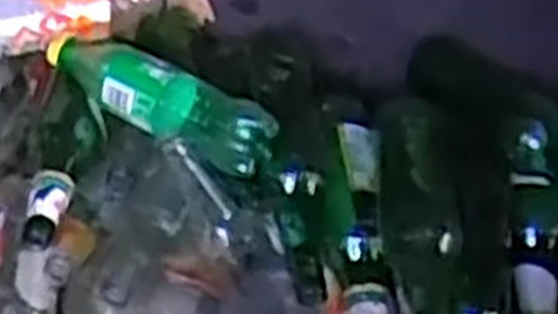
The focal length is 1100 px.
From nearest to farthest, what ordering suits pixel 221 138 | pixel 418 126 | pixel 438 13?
pixel 221 138 < pixel 418 126 < pixel 438 13

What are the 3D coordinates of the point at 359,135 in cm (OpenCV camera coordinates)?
(7.1, -2.0, 99.3)

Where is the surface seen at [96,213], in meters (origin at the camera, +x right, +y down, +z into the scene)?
(-0.168, 0.052, 1.004)

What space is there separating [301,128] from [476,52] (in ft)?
0.61

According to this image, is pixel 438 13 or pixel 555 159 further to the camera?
pixel 438 13

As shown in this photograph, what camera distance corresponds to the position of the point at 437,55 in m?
1.01

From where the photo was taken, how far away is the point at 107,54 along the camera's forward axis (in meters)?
1.00

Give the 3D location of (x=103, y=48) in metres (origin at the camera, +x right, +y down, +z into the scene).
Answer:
(-0.161, -0.100, 1.001)

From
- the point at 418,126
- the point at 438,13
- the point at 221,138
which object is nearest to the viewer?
the point at 221,138

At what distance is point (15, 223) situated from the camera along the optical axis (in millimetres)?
1037

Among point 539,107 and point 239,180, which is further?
point 539,107

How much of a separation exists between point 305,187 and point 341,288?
3.69 inches

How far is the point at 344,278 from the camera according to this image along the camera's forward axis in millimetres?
960

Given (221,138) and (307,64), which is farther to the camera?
(307,64)

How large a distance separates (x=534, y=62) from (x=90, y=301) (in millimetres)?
466

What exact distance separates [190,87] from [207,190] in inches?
3.48

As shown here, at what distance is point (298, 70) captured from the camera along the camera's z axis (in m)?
1.00

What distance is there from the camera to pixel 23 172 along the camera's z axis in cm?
101.9

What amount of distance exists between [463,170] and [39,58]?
1.333 feet

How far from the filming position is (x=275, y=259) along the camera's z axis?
104.7 cm

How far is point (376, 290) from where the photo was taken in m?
0.94

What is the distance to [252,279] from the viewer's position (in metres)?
1.03

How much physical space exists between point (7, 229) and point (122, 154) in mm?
134
